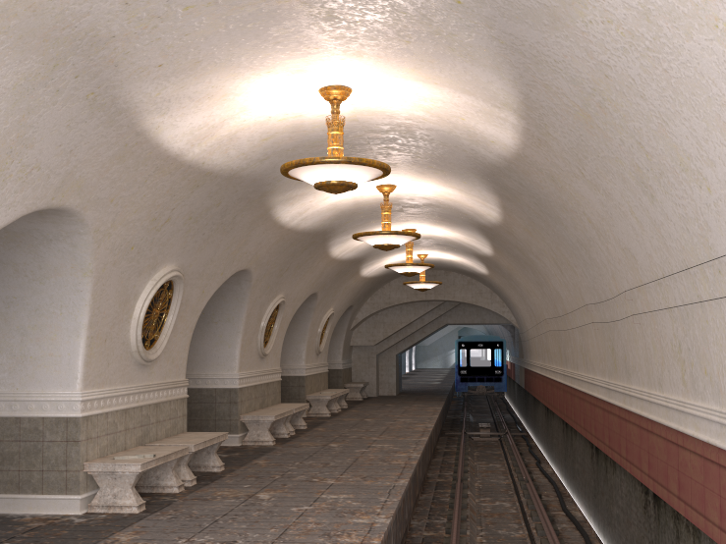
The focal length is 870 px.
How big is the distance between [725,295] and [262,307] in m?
11.0

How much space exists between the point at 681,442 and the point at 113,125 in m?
5.21

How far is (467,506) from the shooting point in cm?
1444

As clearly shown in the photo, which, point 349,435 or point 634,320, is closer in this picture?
point 634,320

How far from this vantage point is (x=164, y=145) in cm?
798

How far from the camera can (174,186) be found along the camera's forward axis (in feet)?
29.3

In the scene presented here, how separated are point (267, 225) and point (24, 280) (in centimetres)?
442

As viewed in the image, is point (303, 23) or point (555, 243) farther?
point (555, 243)

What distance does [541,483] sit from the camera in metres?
16.7

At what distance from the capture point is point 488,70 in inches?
255

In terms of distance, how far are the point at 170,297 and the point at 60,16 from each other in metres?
5.75

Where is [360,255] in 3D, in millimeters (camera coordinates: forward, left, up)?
(19497, 64, 358)

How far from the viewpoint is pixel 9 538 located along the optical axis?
24.9ft

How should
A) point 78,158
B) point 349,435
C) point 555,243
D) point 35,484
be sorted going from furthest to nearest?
point 349,435
point 555,243
point 35,484
point 78,158

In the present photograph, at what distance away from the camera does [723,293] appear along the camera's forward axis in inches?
210

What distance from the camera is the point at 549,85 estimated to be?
6012 mm

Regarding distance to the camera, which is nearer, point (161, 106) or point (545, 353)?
point (161, 106)

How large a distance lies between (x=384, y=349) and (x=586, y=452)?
15.4 metres

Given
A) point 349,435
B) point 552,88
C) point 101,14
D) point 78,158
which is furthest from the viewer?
point 349,435

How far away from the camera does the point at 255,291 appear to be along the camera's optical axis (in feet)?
47.7

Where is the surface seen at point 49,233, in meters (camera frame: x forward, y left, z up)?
(8.12, 2.90, 0.36)

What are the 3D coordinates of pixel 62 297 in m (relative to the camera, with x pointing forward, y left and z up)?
(8.70, 2.99, -0.25)

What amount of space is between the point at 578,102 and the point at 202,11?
260 centimetres
